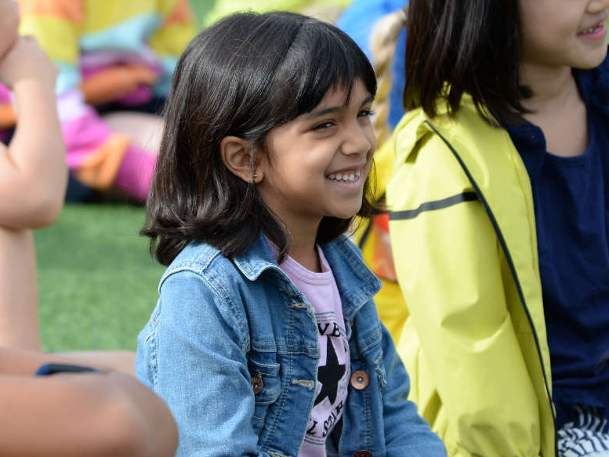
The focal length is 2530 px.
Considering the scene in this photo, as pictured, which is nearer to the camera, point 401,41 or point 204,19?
point 401,41

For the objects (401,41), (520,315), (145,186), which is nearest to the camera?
(520,315)

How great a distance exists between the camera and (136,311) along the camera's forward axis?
6108 mm

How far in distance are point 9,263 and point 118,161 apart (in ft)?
7.87

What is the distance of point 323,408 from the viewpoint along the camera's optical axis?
3785mm

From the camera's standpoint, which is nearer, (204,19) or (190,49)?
(190,49)

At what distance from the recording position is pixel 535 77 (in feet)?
14.9

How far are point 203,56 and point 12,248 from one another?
50.3 inches

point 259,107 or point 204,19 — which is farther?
point 204,19

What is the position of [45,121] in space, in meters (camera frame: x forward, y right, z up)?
(4.80, -0.49, 0.20)

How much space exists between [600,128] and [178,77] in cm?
109

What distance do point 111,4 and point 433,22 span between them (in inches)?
128

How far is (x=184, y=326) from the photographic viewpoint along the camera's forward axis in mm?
3484

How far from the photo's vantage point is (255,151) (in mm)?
3679

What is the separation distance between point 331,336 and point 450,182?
1.87 feet

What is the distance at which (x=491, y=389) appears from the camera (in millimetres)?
4157

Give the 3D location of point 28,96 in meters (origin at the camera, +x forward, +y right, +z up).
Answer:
(4.80, -0.52, 0.25)

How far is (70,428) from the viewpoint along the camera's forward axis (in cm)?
248

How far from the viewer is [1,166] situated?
4689mm

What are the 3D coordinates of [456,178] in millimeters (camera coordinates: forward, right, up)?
(4242, 254, 84)

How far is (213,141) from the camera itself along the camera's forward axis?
12.1 feet

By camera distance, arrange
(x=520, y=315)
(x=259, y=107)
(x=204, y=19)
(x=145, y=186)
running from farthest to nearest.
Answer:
(x=204, y=19) → (x=145, y=186) → (x=520, y=315) → (x=259, y=107)

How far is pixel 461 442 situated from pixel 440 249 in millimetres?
322
